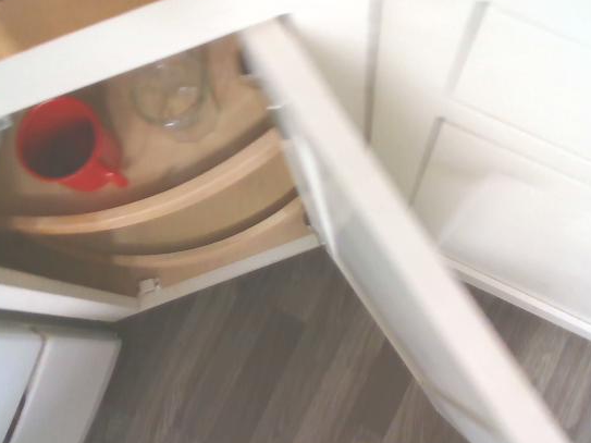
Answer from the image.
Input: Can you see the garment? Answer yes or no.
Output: no
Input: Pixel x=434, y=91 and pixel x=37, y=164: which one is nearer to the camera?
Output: pixel x=434, y=91
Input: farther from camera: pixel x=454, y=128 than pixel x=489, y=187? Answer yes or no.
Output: no
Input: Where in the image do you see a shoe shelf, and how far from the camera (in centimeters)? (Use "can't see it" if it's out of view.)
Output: can't see it
